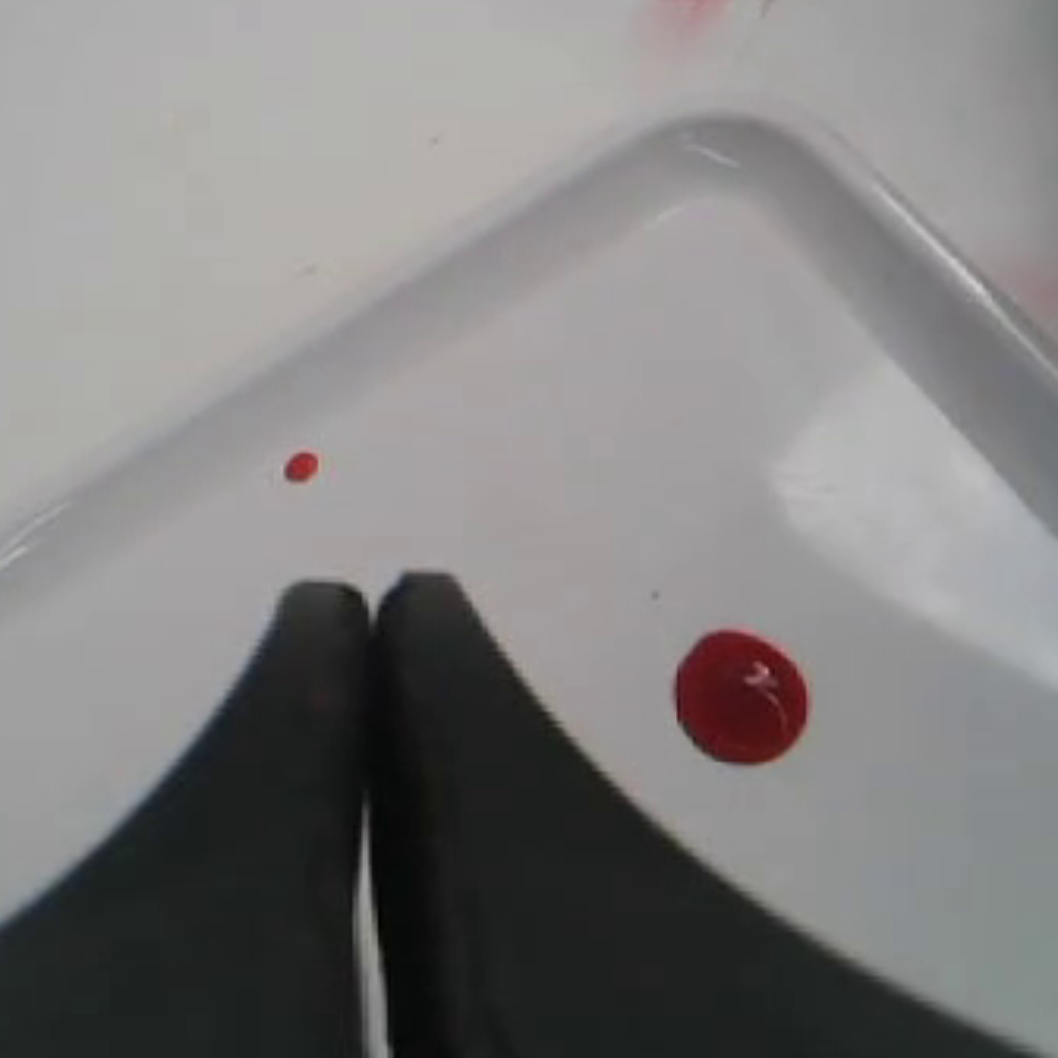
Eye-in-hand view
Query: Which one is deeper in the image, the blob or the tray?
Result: The tray
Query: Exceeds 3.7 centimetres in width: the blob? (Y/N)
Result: N
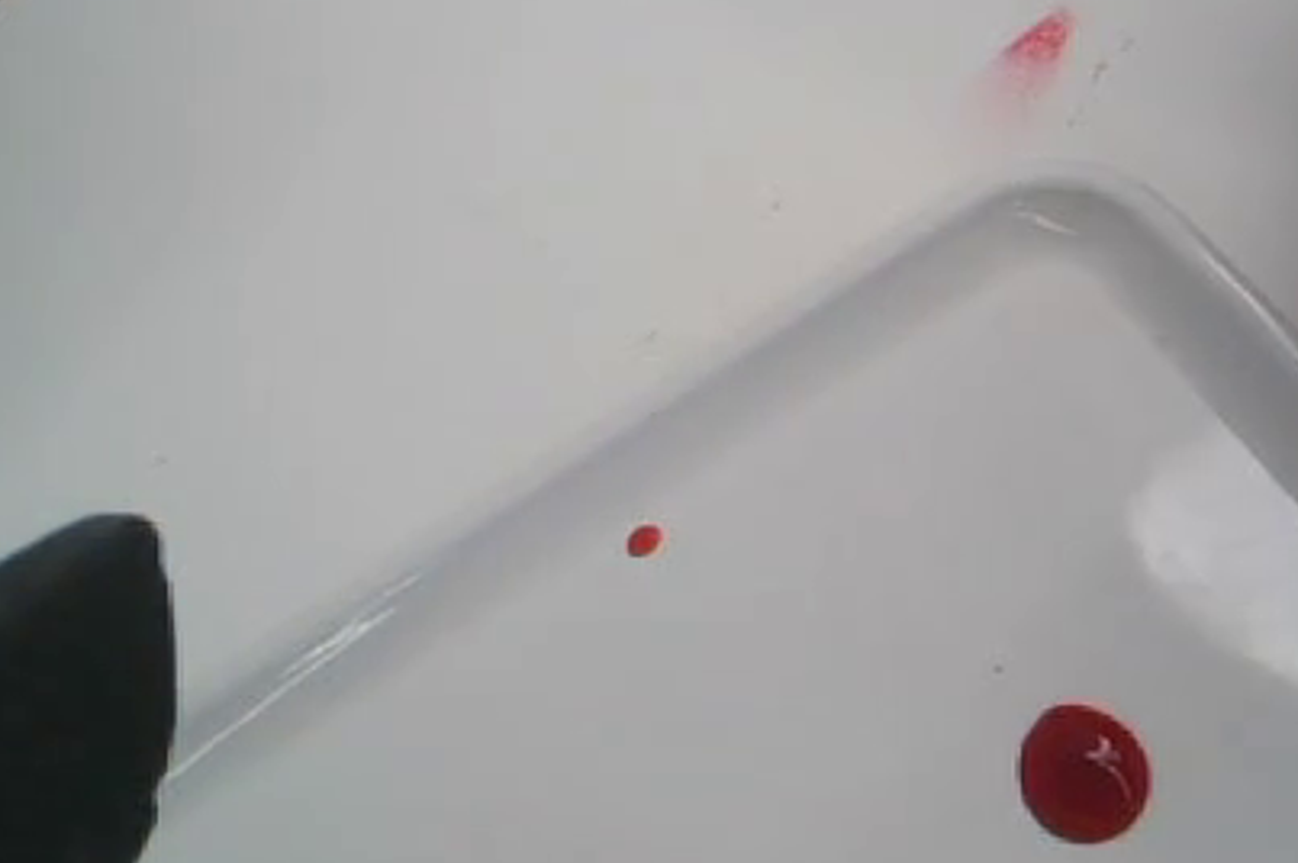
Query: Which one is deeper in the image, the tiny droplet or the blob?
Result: The tiny droplet
